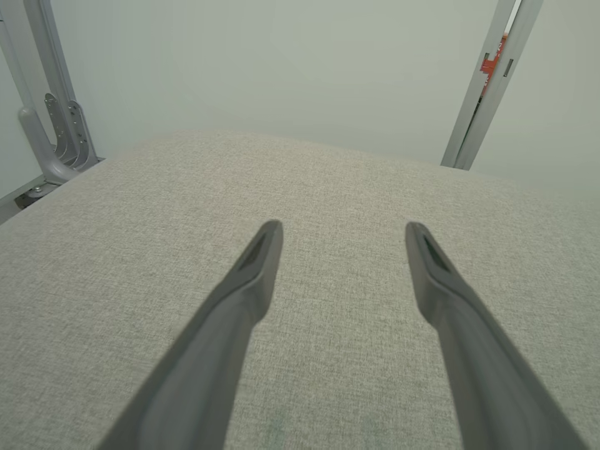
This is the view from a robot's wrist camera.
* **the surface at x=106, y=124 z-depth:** 87.7 centimetres
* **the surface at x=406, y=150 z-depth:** 71.4 centimetres
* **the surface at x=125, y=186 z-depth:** 32.7 centimetres
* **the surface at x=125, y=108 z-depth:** 83.2 centimetres
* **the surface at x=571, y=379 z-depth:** 17.6 centimetres
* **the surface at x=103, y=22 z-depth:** 71.3 centimetres
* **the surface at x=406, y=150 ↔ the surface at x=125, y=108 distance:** 73.6 centimetres
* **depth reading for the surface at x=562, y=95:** 56.2 centimetres
